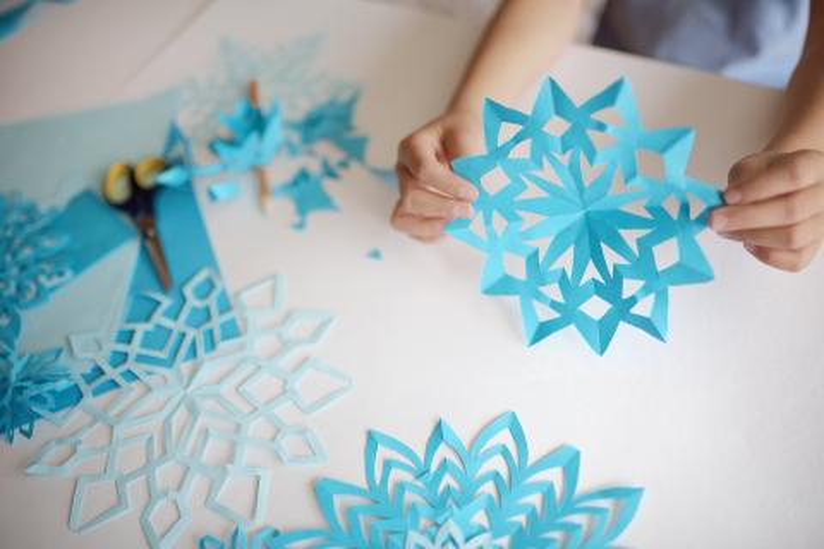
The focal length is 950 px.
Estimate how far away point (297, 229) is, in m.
0.825
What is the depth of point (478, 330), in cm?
76.3
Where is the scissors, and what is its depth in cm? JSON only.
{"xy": [139, 205], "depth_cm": 84.9}
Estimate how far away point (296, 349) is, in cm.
76.9
